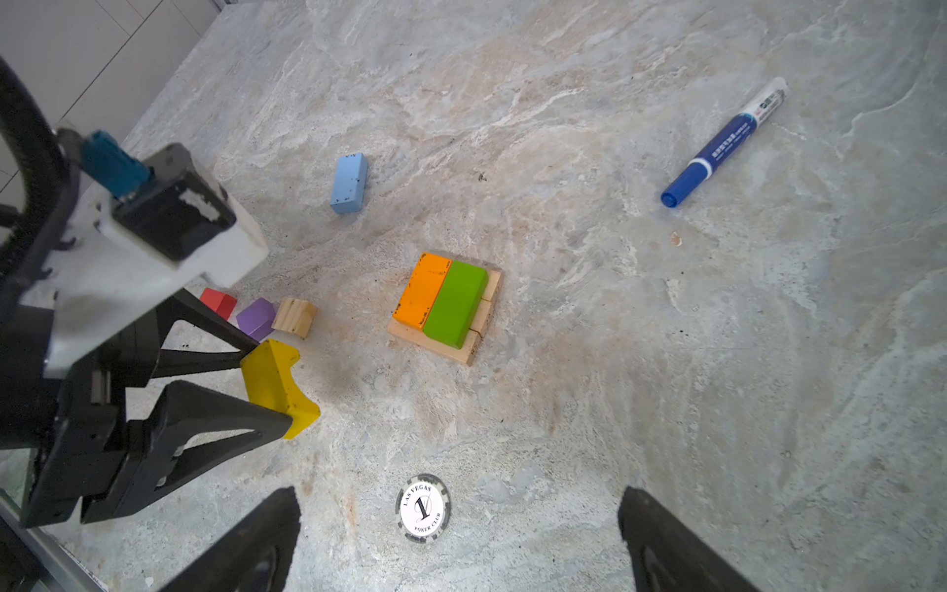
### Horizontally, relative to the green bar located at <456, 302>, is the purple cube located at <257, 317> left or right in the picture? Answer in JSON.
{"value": "left"}

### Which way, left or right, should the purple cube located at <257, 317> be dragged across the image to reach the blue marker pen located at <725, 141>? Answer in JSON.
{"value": "right"}

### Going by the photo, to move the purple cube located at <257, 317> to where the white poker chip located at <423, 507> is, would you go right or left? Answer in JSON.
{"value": "right"}

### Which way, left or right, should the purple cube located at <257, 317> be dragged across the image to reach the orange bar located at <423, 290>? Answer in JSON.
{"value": "right"}

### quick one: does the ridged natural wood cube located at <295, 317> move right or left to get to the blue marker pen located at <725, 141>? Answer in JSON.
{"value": "right"}

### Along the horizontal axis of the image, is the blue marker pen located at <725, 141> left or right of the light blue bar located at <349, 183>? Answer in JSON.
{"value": "right"}

